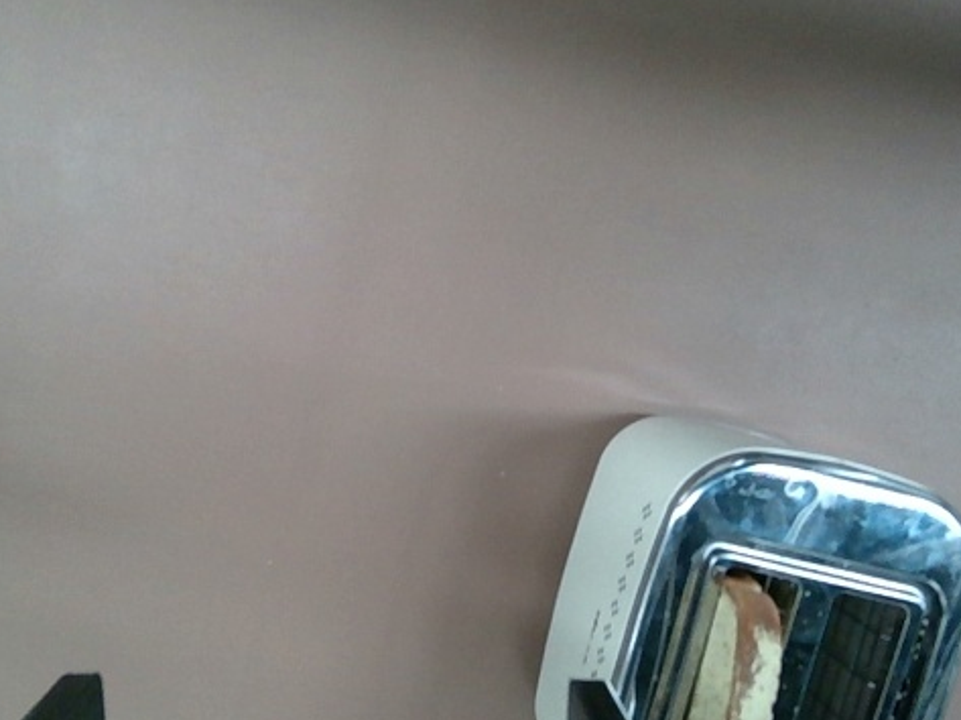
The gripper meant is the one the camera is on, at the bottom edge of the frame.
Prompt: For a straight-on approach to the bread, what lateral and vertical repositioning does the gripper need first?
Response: 16.2 centimeters to the right; 9.6 centimeters down

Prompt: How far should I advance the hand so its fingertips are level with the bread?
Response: 17.4 centimeters

